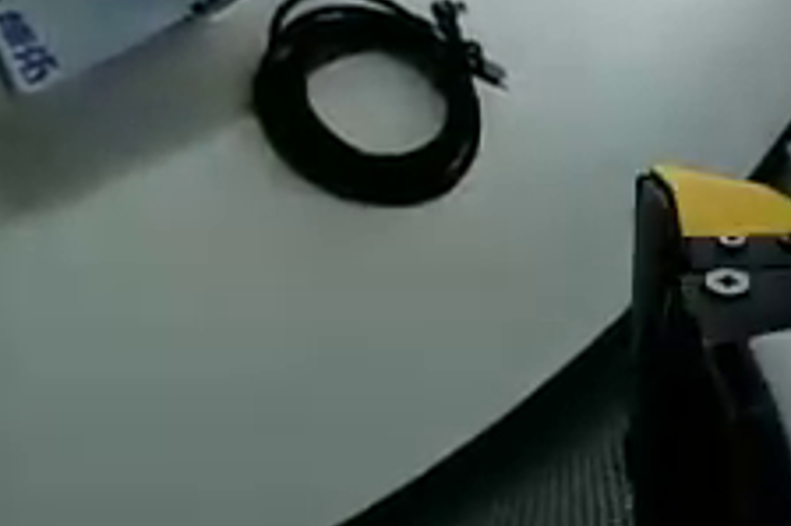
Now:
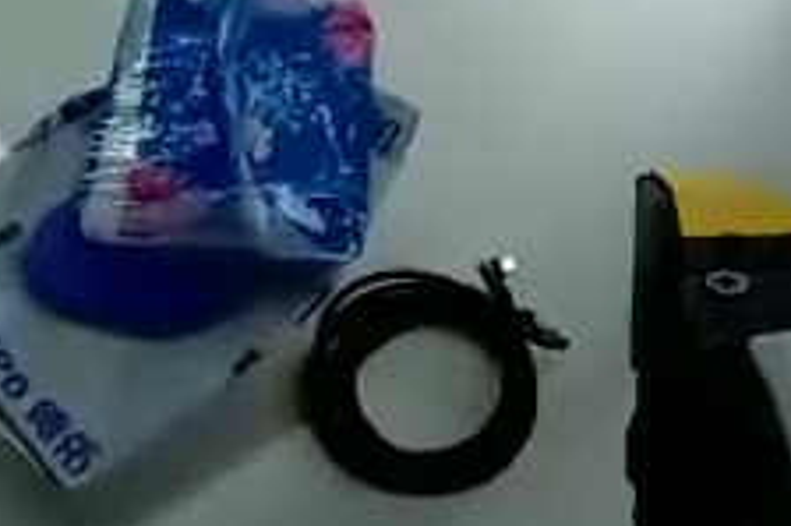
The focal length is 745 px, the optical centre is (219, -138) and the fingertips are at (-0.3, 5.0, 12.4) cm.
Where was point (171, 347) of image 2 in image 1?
out of view
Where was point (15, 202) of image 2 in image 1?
out of view
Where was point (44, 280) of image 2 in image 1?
out of view
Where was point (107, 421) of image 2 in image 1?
[68, 42]
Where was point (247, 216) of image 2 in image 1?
out of view
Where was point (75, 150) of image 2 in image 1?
out of view
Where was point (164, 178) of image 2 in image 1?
out of view
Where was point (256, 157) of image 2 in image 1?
out of view
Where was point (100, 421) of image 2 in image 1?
[61, 41]
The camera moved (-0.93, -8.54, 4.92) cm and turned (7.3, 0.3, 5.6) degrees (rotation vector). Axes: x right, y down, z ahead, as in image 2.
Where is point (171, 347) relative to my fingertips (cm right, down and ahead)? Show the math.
Same point in image 1: out of view, so can't triangulate
Depth ≈ 22.2 cm
Right of the camera ≈ -1.7 cm
Down from the camera ≈ 17.1 cm
From the fingertips = (right, down, depth) − fingertips = (-1.7, 17.1, 22.2) − (-0.3, 5.0, 12.4) = (-1.4, 12.1, 9.8) cm
Between the fingers? no
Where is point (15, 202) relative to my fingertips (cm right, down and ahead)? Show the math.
Same point in image 1: out of view, so can't triangulate
Depth ≈ 25.4 cm
Right of the camera ≈ -7.7 cm
Down from the camera ≈ 12.9 cm
From the fingertips = (right, down, depth) − fingertips = (-7.7, 12.9, 25.4) − (-0.3, 5.0, 12.4) = (-7.4, 7.9, 13.0) cm
Between the fingers? no
